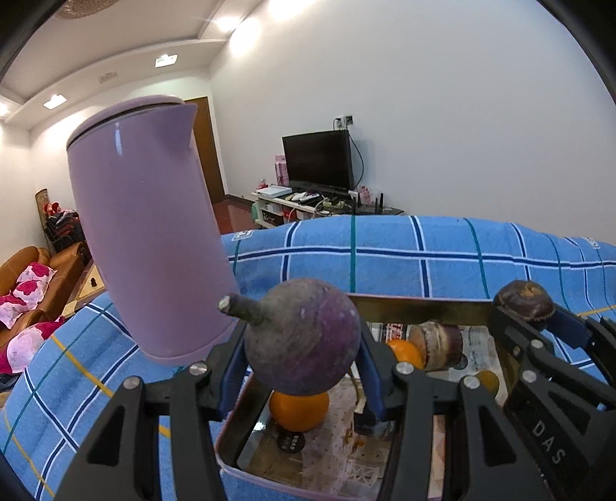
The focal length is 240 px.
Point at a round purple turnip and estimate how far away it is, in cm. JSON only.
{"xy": [304, 329], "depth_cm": 8.4}
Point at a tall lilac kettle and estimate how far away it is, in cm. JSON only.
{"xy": [144, 205], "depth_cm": 13.6}
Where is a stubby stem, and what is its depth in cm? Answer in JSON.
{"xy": [240, 306], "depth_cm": 8.3}
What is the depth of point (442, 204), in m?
1.200
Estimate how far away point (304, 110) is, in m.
1.780
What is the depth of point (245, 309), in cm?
8.5
